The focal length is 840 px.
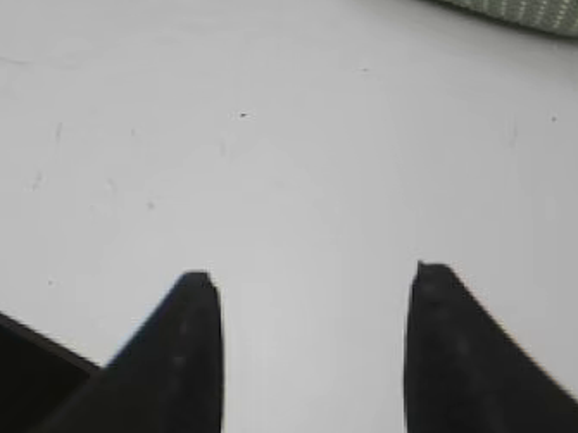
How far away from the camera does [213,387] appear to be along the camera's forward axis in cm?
11.0

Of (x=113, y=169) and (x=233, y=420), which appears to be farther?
(x=113, y=169)

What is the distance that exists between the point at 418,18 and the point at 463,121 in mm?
81

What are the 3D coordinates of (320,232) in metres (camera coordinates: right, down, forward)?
(0.015, 0.007, 0.404)

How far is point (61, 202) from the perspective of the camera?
417 mm

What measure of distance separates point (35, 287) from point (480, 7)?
0.919 ft

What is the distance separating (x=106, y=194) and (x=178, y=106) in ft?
0.211

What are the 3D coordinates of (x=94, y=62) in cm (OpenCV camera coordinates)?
(-10.7, -8.5, 46.8)

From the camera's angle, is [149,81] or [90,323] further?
[149,81]

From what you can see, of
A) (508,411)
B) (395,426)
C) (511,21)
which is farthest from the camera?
(511,21)

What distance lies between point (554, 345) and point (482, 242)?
58 mm

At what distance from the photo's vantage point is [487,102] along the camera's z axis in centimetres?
44.7

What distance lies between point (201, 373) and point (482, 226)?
1.049 feet

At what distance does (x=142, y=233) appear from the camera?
15.98 inches

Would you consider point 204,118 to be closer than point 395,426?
No

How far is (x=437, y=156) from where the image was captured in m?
0.428

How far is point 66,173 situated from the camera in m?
0.427

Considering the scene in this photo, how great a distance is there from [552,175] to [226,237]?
16.5cm

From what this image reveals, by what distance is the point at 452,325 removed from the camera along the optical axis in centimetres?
10.0

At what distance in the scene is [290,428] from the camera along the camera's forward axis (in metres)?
0.353

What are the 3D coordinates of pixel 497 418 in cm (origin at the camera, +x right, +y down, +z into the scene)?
(2.0, 1.9, 8.2)

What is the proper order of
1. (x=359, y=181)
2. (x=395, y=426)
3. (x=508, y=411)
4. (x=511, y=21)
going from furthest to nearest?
(x=511, y=21) > (x=359, y=181) > (x=395, y=426) > (x=508, y=411)

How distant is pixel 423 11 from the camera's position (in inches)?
19.17
